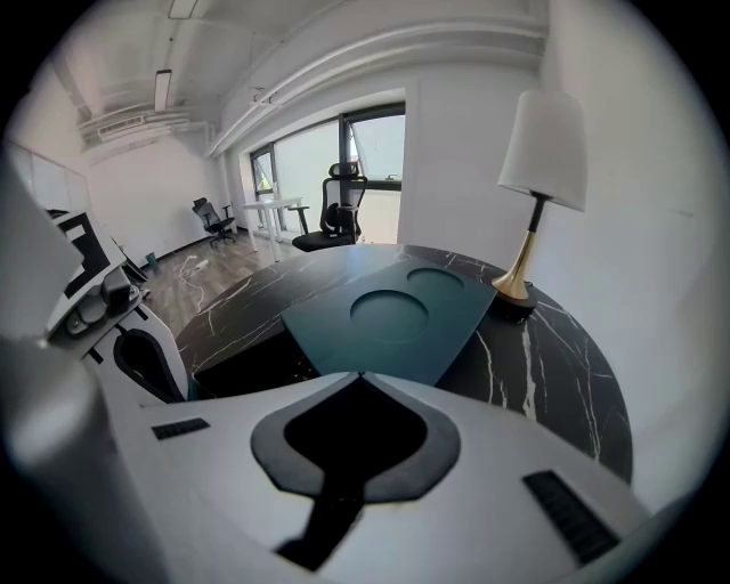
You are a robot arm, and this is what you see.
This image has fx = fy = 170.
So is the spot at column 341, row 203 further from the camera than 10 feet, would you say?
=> No.
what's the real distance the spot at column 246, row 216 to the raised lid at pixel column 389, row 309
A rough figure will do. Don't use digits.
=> Eleven feet.
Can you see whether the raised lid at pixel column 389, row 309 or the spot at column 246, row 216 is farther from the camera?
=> The spot at column 246, row 216.
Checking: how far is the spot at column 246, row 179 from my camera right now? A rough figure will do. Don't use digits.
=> Ten feet.
